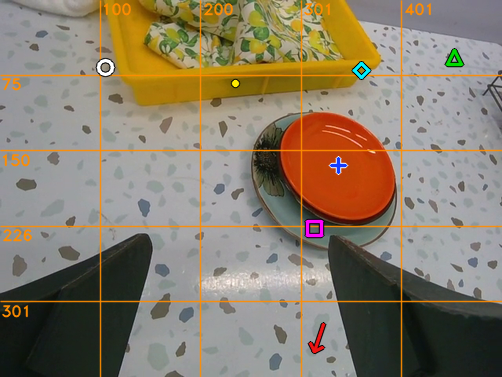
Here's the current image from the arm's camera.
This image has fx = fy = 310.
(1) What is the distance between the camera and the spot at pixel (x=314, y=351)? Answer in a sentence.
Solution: Its depth is about 12.4in.
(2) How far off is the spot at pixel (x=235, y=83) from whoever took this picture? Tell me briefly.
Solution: Somewhere near 16.0in.
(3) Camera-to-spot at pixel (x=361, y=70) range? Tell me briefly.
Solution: Roughly 17.7in.
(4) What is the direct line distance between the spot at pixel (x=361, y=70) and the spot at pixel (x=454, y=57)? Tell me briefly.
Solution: Straight line: 12.7in.
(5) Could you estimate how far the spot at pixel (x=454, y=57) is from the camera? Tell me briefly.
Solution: 24.5in, roughly.
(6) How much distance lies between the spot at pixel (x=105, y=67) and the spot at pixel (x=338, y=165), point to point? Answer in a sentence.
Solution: The distance is about 13.3in.
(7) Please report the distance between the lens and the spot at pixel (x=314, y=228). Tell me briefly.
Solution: Maybe 13.9in.
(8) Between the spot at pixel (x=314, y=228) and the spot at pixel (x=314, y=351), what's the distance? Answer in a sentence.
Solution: It's about 5.1in.
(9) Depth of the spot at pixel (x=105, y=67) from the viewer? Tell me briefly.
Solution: Estimated at 16.2in.
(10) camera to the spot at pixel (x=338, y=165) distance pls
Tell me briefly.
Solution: 15.3in, roughly.
